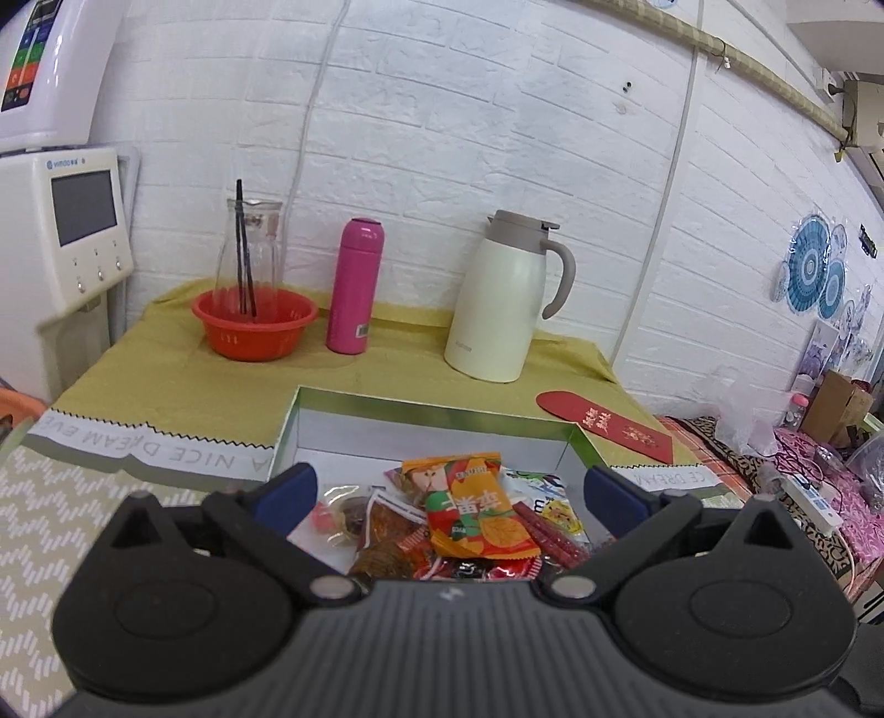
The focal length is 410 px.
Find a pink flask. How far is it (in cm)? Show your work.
Location: (363, 235)
Endpoints: (334, 282), (375, 289)
Span in pixels = sqrt((375 - 334)^2 + (289 - 282)^2) = 42 px
Physical span ≈ 6.0 cm
Distance = focal length * physical span / span in pixels = 410 * 6.0 / 42 = 58.6 cm
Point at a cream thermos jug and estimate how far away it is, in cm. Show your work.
Location: (501, 292)
Endpoints: (480, 379), (542, 220)
Span in pixels = sqrt((542 - 480)^2 + (379 - 220)^2) = 171 px
Physical span ≈ 25.8 cm
Distance = focal length * physical span / span in pixels = 410 * 25.8 / 171 = 61.9 cm
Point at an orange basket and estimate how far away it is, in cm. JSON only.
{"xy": [235, 340], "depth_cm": 46.4}
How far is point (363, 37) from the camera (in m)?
0.474
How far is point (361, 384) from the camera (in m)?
0.529
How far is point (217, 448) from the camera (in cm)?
33.0
